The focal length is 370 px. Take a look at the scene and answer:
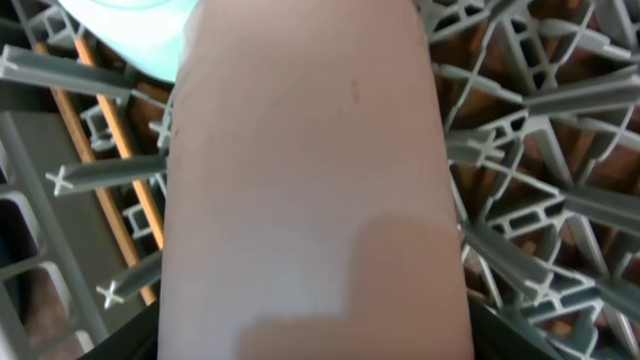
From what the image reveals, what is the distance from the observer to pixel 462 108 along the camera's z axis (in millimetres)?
203

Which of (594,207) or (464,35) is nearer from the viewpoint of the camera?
(594,207)

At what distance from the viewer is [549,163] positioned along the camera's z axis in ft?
0.660

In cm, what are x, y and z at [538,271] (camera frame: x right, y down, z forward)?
(7.7, 3.3, 13.2)

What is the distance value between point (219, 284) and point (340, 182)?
0.028 meters

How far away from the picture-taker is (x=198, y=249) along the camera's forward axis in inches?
2.61

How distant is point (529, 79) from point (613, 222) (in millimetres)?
78

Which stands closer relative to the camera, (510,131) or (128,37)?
(128,37)

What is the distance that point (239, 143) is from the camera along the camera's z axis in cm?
6.7

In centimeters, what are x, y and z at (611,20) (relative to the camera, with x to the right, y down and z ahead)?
(14.4, -7.9, 18.6)

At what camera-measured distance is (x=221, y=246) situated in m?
0.064

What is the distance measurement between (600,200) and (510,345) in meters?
0.136

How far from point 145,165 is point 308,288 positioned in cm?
17.2

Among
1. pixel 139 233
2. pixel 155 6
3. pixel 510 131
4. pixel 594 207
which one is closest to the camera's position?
pixel 155 6

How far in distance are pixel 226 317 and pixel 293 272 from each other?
14mm

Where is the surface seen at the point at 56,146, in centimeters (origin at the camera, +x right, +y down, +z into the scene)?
(-15.6, -2.0, 20.7)

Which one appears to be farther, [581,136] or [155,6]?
[581,136]

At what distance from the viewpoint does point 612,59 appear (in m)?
0.189

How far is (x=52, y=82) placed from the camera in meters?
0.164

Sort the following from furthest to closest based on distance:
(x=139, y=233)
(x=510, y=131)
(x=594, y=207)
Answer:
(x=139, y=233)
(x=510, y=131)
(x=594, y=207)

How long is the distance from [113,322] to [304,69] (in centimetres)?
6.3

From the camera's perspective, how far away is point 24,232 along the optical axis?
0.254 metres

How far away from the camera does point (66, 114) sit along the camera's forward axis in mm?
217
